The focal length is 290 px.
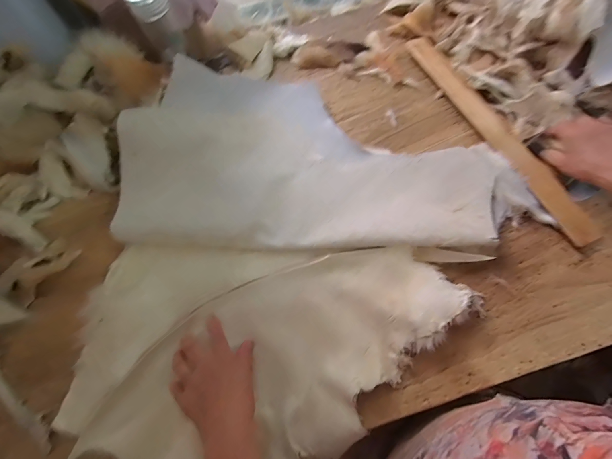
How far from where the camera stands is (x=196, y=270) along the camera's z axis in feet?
1.492

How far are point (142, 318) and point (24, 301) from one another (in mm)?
203

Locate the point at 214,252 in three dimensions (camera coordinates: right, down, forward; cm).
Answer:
(-14.8, 3.7, 46.3)

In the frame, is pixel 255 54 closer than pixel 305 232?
No

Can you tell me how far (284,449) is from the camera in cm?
36.5

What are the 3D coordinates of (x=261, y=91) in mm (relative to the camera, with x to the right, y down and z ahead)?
(-88, -270, 563)

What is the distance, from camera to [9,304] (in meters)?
0.447

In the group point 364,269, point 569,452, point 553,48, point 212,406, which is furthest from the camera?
point 553,48

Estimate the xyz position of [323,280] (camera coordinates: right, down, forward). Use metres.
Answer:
(0.027, 0.078, 0.440)

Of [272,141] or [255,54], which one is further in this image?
[255,54]

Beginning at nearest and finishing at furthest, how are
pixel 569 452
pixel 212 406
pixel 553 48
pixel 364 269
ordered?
pixel 569 452 < pixel 212 406 < pixel 364 269 < pixel 553 48

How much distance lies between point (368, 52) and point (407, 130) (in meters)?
0.203

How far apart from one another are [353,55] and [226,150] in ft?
1.127

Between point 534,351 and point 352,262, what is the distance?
27.1 centimetres

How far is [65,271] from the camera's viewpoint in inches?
18.98

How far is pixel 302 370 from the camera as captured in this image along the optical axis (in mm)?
400

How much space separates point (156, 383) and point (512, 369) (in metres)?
0.488

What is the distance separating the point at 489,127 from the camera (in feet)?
1.697

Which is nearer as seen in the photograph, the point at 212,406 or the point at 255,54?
the point at 212,406

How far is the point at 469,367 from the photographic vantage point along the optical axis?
0.392 m

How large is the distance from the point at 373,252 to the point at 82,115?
0.572 m

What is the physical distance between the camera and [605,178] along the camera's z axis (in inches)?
14.51

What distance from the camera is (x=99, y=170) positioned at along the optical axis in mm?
513
